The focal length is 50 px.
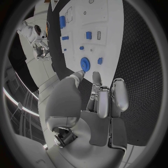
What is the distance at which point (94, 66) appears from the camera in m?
0.206

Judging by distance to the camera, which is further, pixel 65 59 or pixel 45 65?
pixel 45 65

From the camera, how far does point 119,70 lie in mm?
143

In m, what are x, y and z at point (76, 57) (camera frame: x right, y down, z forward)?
(-0.051, -0.131, 0.262)

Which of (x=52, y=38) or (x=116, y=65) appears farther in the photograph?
(x=52, y=38)

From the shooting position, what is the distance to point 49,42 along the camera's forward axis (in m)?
0.596

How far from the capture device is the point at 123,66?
126mm

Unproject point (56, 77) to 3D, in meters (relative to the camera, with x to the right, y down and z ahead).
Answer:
(-1.383, -0.302, 2.123)

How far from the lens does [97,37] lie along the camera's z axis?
5.18 inches

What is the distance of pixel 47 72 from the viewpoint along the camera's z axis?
1479mm

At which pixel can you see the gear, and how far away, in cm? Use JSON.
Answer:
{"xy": [85, 63], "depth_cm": 21.2}

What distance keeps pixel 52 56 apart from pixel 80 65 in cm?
79.4

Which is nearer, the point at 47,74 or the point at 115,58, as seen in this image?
the point at 115,58

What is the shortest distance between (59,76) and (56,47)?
0.462 meters

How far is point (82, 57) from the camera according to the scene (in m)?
0.232

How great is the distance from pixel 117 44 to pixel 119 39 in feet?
0.051

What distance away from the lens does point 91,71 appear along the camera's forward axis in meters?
0.234

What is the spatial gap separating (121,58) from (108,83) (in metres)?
0.097
